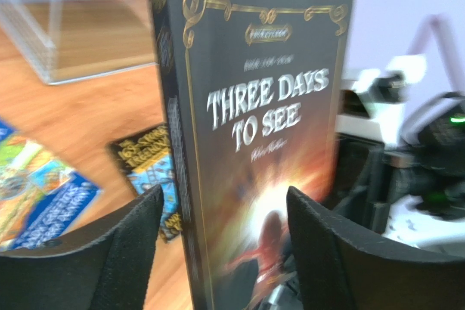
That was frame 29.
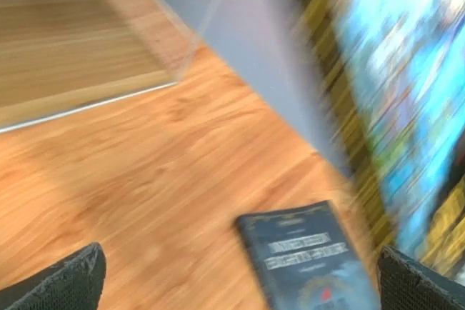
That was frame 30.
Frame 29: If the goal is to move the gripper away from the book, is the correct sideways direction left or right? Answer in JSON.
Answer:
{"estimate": "right"}
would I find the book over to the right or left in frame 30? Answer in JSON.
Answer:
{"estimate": "right"}
